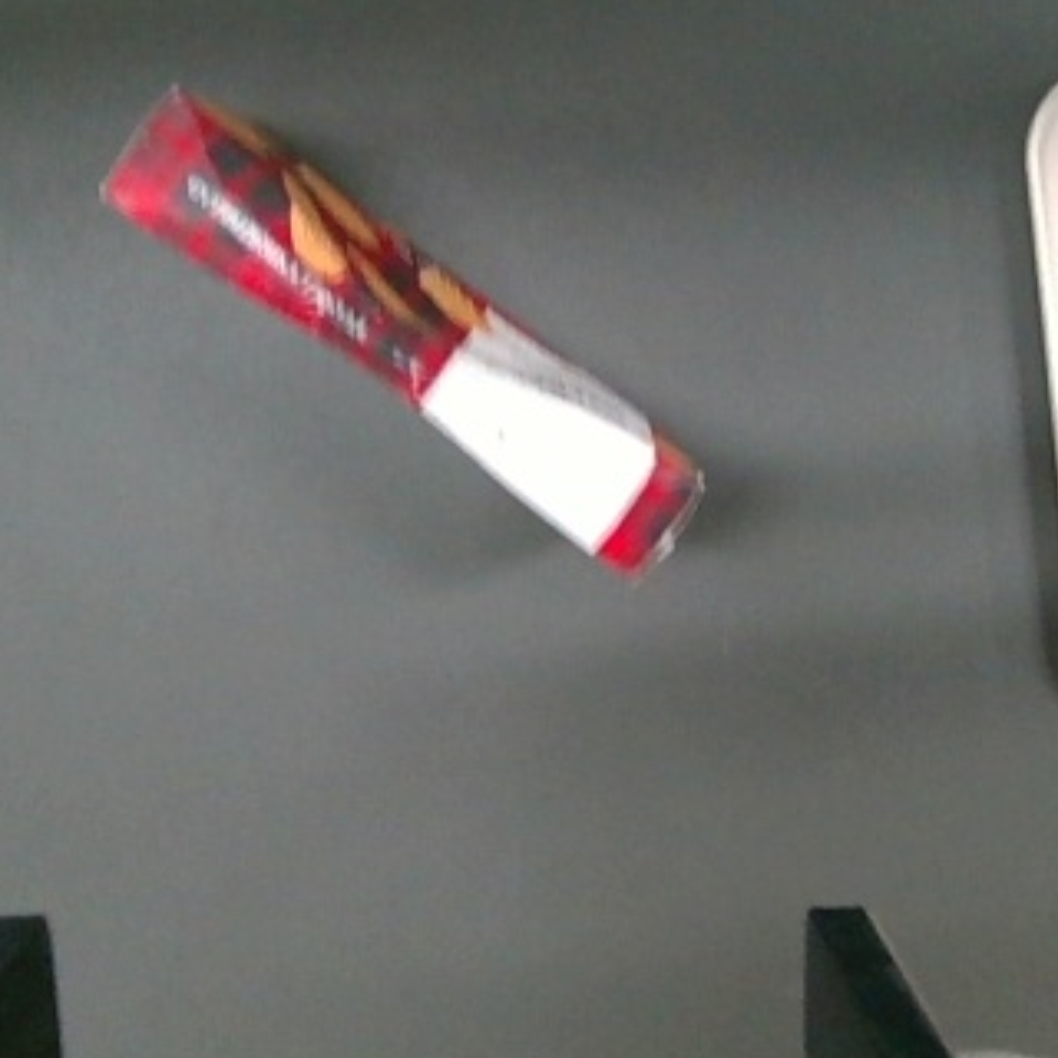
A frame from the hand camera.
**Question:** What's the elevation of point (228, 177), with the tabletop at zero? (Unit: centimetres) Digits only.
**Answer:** 10.1

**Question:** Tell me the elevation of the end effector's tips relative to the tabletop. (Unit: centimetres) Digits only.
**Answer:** 36.1

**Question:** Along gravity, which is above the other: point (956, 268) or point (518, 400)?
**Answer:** point (518, 400)

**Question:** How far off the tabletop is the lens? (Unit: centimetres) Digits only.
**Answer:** 51.4

